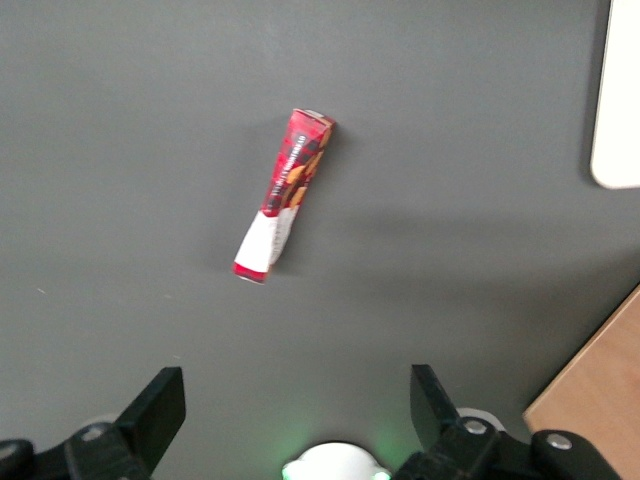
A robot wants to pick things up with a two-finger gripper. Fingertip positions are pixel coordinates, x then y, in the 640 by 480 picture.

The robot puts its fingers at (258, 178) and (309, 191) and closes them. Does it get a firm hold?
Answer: Yes

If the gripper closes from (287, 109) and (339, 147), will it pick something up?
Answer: No

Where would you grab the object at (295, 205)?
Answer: [[253, 179], [308, 202]]

